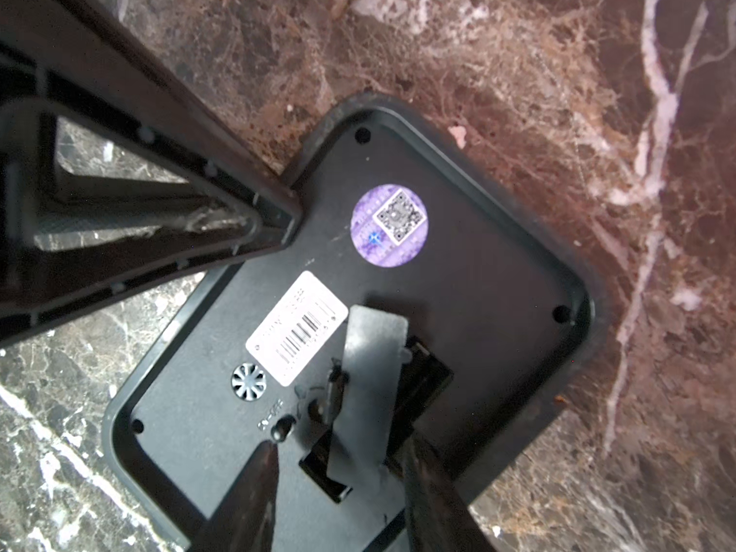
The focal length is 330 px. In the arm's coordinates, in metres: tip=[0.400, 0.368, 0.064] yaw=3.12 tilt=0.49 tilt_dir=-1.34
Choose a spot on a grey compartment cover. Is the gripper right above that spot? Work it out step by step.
Grey compartment cover: at (372, 373)
Going straight down, the gripper lands at: (342, 445)
Error right in the image ≈ 0.009 m
Error up in the image ≈ 0.021 m
Image right, in the arm's axes = (cos(yaw), sin(yaw)) = (cos(3.12), sin(3.12)) = (-1.000, 0.022)
Image up, in the arm's axes = (-sin(yaw), cos(yaw)) = (-0.022, -1.000)
Move = error right · image right + error up · image up = 0.009 · (-1.000, 0.022) + 0.021 · (-0.022, -1.000) = (-0.009, -0.021) m
Target = tip + move = (0.400, 0.368) + (-0.009, -0.021) = (0.391, 0.347) m
Distance to move = √((-0.009)² + (-0.021)²) = 0.023 m
Lined up (within 0.02 m)? 0.023 ≥ 0.02, so no
